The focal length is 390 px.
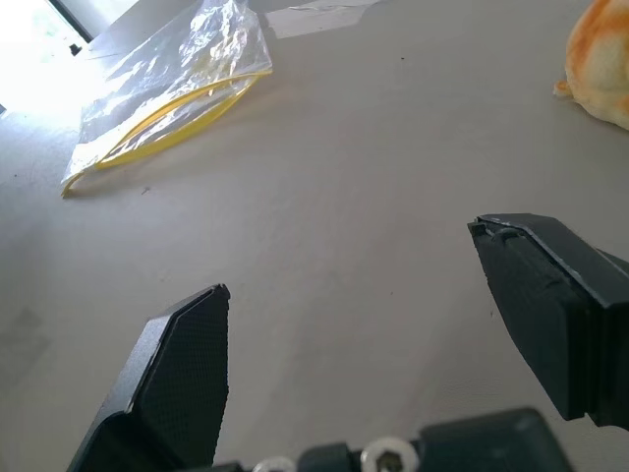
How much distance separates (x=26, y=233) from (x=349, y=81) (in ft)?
0.81

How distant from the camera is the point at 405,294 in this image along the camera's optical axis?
134 mm

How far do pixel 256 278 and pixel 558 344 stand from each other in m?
0.12

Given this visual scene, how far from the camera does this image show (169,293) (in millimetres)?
182

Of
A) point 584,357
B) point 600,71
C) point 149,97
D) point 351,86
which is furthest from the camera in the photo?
point 149,97

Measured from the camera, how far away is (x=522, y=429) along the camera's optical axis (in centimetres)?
4.6

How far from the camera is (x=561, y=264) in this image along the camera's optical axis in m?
0.07

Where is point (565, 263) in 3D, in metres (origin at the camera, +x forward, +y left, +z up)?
(0.065, -0.043, -0.005)

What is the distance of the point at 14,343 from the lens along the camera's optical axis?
20.5cm

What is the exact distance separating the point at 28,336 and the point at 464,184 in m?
0.23

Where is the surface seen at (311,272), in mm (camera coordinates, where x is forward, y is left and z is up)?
(158, 0, -15)

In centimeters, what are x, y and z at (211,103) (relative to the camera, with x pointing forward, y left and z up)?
(26.1, 6.6, 8.9)

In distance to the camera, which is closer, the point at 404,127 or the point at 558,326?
the point at 558,326

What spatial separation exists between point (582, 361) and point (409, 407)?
0.181 ft

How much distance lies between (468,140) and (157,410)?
154 millimetres

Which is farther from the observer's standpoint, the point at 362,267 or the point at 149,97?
the point at 149,97

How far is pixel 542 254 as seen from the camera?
0.07 meters

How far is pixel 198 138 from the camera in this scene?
25.7cm

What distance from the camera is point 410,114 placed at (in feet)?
0.62

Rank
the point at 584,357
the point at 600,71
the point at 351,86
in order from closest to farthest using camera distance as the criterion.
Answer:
the point at 584,357 < the point at 600,71 < the point at 351,86

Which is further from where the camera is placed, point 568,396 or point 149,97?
point 149,97

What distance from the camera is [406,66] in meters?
0.21

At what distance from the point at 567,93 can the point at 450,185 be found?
0.06m
